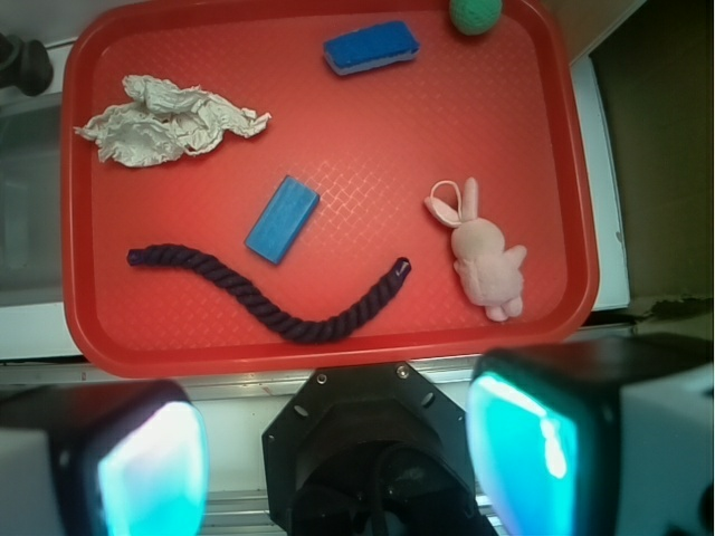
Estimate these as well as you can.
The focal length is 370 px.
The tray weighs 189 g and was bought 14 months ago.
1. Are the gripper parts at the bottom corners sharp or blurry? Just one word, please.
Blurry
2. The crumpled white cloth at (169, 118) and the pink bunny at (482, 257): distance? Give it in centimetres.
25.9
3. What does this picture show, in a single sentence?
It shows a view from above of a red tray with a handful of small objects scattered on it, including a plush bunny and a length of rope.
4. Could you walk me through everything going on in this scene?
A red tray holds a crumpled whitish sheet, two blue blocky items, a green ball, a dark twisted rope and a pink plush bunny. The items are spread out with space between them. At the bottom edge, parts of the gripper are visible, with bright bluish-green surfaces on either side.
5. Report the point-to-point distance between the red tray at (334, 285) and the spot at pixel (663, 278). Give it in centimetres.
25.8
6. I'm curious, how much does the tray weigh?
The tray weighs 189 g.
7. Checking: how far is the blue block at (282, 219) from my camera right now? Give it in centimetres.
27.4
